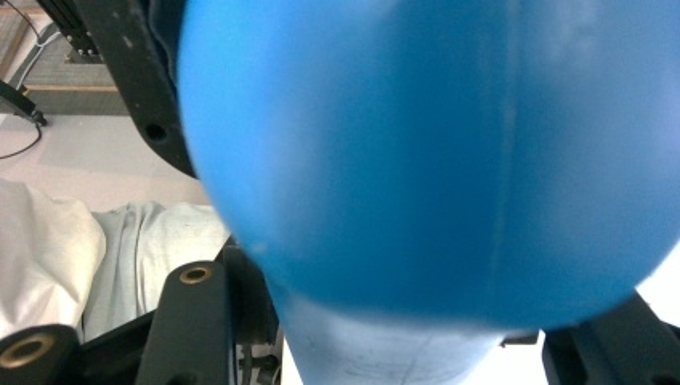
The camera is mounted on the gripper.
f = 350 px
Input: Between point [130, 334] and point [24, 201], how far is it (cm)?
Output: Looks like 44.9 cm.
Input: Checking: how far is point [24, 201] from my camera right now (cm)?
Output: Approximately 39.3 cm.
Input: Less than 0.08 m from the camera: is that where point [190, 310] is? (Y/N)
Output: Y
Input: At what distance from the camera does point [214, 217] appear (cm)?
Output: Approximately 47.0 cm.
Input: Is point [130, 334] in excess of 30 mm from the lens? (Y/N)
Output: Y
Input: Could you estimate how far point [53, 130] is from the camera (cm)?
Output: Depth: 123.9 cm.
